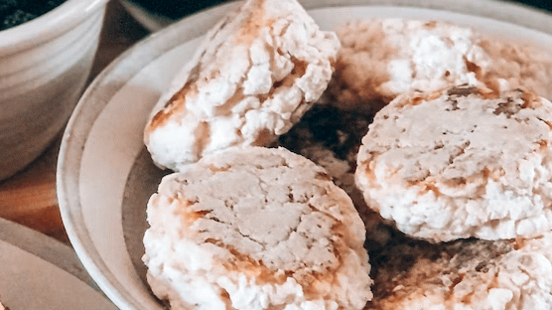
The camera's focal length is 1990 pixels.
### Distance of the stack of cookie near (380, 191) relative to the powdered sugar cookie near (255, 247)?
The straight-line distance between the powdered sugar cookie near (255, 247) and the stack of cookie near (380, 191) is 43 millimetres.

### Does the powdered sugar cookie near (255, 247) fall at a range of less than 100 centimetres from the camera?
yes

